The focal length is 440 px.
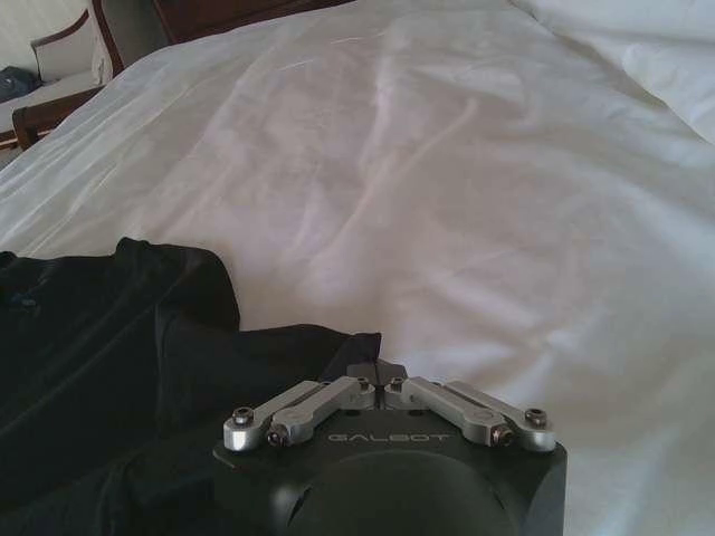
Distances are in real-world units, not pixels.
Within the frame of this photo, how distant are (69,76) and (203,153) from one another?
3335 millimetres

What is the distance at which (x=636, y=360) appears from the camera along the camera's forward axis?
0.231m

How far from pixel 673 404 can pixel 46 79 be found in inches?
159.97

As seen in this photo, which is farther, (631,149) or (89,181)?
(89,181)

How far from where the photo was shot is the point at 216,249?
1.321 ft

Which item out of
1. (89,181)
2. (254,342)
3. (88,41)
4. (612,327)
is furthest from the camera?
(88,41)

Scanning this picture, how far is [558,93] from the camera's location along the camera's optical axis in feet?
1.478

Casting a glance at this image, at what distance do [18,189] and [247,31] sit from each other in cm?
70.8

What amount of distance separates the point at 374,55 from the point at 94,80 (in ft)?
8.791

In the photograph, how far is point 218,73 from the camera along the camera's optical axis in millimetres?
882

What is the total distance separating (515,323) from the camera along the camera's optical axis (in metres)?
0.266

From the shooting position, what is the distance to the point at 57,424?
29.5cm

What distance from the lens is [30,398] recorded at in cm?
32.0

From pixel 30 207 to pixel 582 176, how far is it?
682mm

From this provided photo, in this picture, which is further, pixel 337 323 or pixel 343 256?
pixel 343 256

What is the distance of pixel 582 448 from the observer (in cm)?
20.5

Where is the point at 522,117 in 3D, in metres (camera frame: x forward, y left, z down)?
(0.422, -0.165, -0.150)

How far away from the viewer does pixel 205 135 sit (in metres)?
0.636

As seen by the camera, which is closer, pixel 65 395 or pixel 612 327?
pixel 612 327

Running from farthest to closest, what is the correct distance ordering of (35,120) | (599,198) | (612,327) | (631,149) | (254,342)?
1. (35,120)
2. (631,149)
3. (599,198)
4. (254,342)
5. (612,327)

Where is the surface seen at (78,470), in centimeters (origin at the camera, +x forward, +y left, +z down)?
(27.0, 17.0, 12.4)

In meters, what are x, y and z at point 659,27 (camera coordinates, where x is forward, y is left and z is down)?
(0.433, -0.308, -0.245)

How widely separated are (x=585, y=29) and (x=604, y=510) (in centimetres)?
58.6
